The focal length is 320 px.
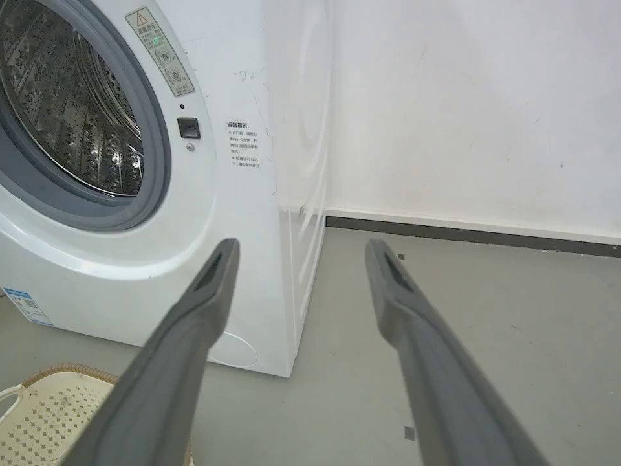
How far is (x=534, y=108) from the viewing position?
0.712 metres

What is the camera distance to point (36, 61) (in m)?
0.502

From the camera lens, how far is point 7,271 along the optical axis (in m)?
0.555

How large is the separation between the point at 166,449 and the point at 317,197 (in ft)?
2.163

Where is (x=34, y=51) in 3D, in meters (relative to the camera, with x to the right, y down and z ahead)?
(-0.464, -0.306, 0.492)

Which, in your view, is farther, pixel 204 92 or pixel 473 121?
pixel 473 121

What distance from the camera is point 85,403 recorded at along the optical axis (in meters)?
0.496

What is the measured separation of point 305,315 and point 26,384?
48.6 centimetres

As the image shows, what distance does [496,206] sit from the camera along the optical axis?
2.804 ft

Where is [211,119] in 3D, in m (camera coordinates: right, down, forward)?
(-0.097, -0.111, 0.306)

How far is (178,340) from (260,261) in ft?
1.112

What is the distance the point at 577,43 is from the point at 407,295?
0.847 meters

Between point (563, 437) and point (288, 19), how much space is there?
0.744 metres

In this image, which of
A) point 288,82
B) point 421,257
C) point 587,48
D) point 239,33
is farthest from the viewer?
point 421,257

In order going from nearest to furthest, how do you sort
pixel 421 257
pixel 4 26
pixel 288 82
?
pixel 288 82 → pixel 4 26 → pixel 421 257

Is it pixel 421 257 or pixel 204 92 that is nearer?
pixel 204 92

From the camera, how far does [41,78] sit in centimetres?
51.9

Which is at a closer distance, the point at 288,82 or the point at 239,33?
the point at 239,33

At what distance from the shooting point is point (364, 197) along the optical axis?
0.905 metres

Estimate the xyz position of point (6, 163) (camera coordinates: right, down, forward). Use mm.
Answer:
(-460, -105, 445)

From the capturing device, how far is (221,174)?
34.1 centimetres

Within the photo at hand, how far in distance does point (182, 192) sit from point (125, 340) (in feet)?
1.361

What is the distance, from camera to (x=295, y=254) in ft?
1.563
